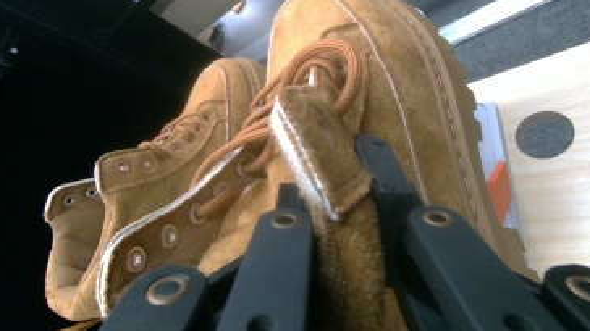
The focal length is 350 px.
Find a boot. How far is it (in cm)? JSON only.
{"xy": [143, 175], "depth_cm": 23.2}
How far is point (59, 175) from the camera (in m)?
1.321
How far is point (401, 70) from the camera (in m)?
0.147
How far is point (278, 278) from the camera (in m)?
0.058
